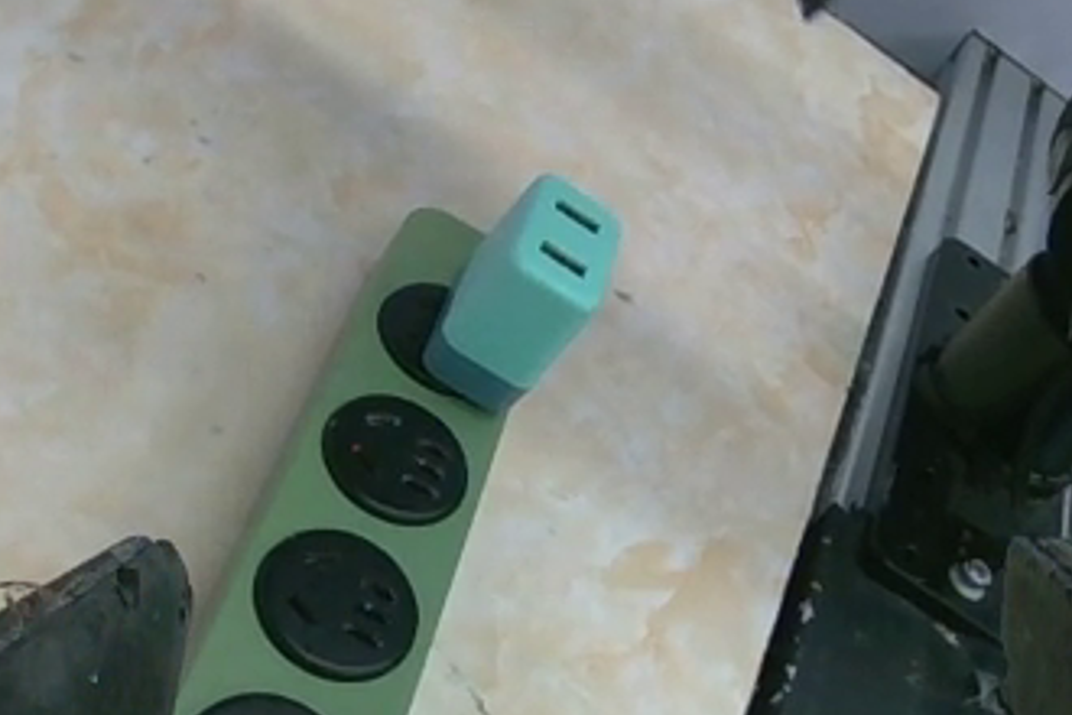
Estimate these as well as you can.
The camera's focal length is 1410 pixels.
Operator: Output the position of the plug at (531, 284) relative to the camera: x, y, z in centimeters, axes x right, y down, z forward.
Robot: -1.3, -2.4, 32.5
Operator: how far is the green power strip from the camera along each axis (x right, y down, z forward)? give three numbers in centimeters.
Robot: -5.6, 4.7, 29.5
